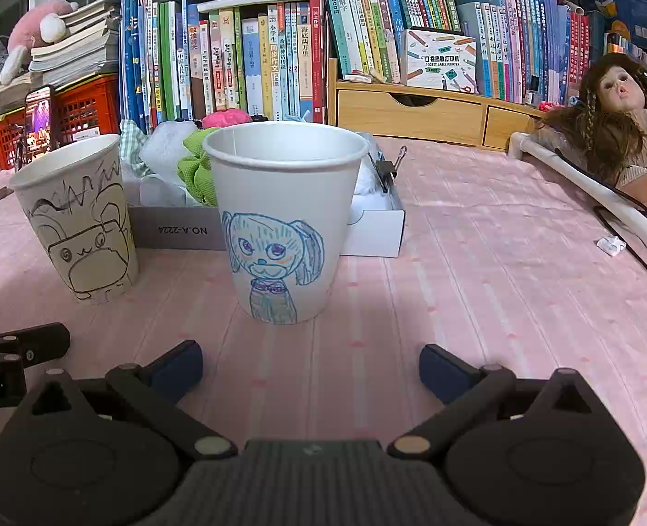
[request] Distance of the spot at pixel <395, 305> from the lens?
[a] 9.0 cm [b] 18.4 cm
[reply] b
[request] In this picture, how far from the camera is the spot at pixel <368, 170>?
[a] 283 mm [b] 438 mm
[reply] a
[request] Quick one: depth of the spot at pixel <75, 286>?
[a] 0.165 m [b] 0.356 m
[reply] a
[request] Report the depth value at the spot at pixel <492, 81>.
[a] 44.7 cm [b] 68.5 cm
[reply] a
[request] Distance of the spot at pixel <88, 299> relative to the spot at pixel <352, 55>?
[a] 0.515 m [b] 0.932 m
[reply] a
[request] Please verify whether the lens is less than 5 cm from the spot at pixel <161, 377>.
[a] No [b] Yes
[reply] a
